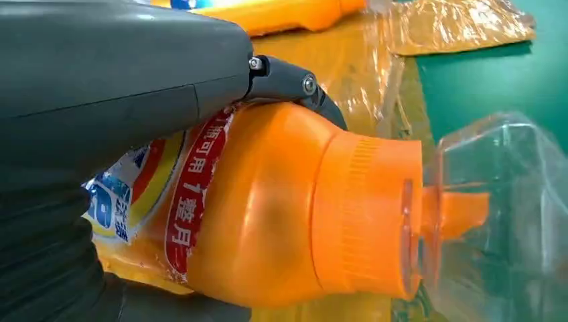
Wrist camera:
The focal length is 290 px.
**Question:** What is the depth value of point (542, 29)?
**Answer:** 23.4cm

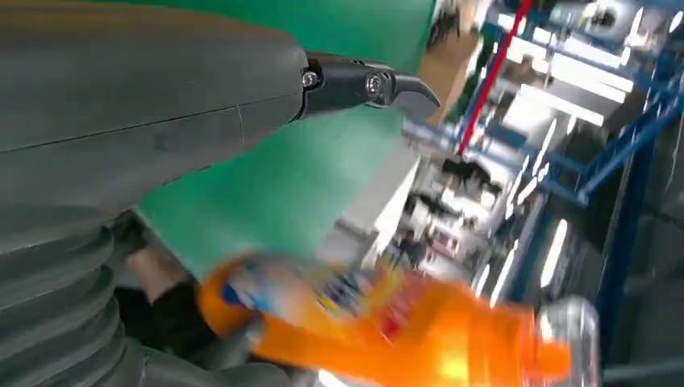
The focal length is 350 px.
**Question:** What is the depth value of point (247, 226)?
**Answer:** 51.4cm

